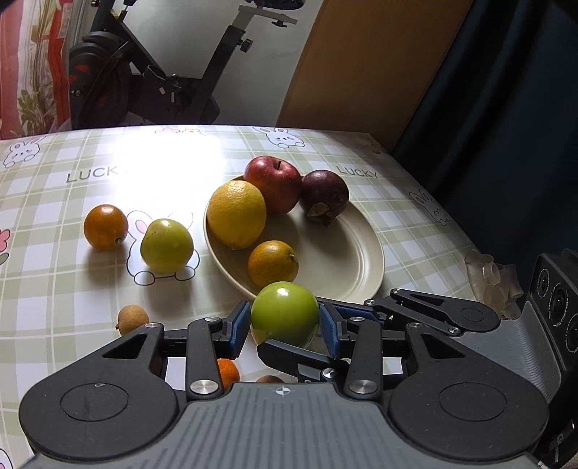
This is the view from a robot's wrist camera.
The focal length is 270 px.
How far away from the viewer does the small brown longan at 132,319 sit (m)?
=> 0.163
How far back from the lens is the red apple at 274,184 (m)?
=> 0.260
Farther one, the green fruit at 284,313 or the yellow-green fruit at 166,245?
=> yellow-green fruit
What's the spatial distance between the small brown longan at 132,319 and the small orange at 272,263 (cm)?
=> 11.5
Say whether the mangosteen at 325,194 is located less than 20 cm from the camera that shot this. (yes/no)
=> no
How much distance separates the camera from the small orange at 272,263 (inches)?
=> 8.4
